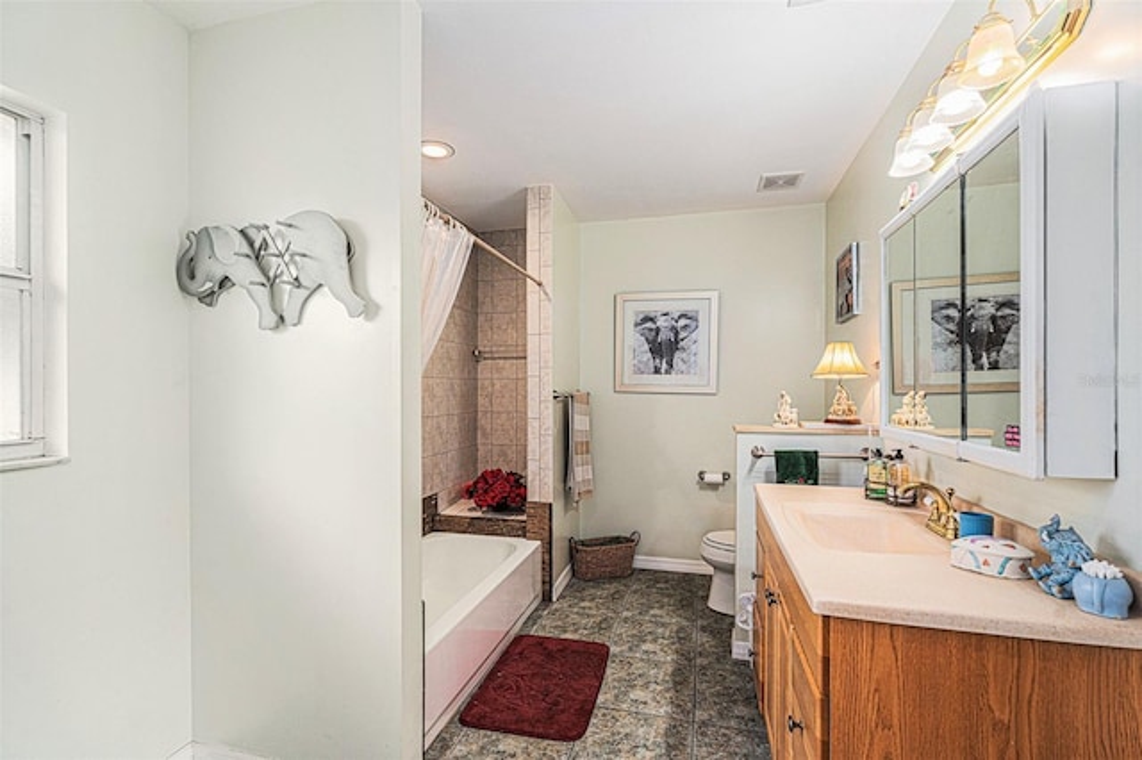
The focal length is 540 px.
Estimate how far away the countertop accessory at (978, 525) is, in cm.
135.2
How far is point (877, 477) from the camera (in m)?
1.932
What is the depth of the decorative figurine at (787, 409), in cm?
274.0
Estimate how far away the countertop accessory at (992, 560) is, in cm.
114.7
